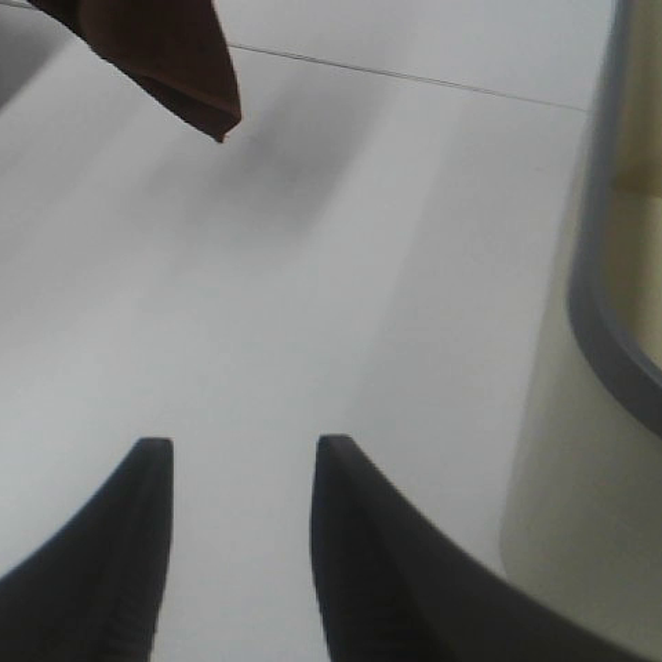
Input: Robot, how far are your fingertips from the dark brown towel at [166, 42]? Use inches.
Output: 13.7
